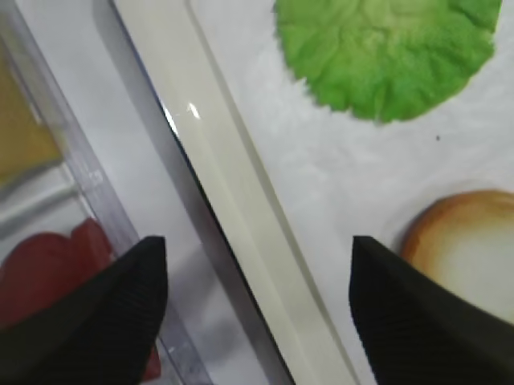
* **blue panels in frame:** N
